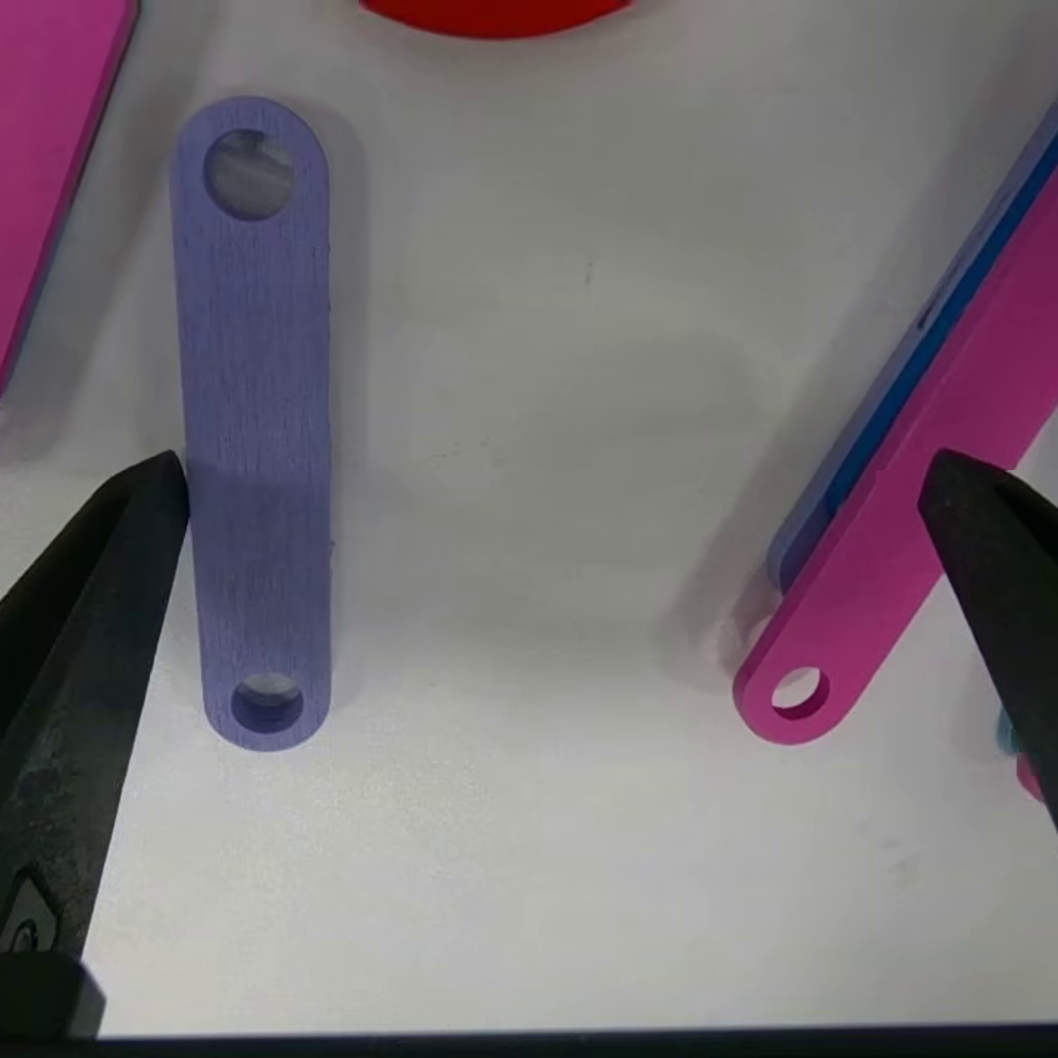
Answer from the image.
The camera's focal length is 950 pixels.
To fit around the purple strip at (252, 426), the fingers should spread 1.8 cm.
